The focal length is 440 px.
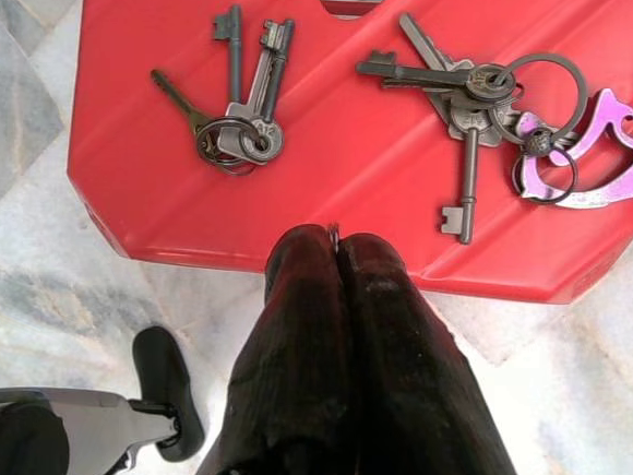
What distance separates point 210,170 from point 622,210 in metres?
0.183

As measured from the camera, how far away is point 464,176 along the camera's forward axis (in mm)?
190

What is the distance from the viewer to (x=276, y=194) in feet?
0.668

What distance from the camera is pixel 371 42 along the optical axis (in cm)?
19.5

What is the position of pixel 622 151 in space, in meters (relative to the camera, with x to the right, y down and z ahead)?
(0.129, -0.037, 0.182)

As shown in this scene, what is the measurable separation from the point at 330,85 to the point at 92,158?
0.403 feet

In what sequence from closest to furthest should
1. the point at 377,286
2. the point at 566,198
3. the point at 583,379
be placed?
the point at 377,286
the point at 566,198
the point at 583,379

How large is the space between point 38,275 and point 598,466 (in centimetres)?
83.2

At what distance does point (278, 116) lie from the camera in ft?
0.663

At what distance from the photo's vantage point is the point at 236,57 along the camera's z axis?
19.8cm

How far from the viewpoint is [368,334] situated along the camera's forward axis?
0.062 meters

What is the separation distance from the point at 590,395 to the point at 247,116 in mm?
612

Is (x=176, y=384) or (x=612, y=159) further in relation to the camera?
(x=176, y=384)

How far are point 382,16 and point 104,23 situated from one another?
0.135 m

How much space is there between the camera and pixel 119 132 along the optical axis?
21.3 cm

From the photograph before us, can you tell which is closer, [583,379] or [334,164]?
[334,164]

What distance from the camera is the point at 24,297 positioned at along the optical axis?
660mm

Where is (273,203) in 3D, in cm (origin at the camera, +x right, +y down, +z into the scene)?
(-2.0, -1.6, 20.4)

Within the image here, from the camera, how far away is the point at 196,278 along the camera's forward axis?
625mm

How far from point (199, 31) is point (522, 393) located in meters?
0.596

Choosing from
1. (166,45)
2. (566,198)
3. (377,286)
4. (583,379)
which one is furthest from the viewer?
(583,379)

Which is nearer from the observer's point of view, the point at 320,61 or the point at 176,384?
the point at 320,61

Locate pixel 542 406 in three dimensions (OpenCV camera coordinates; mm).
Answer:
(303, 227, 589)
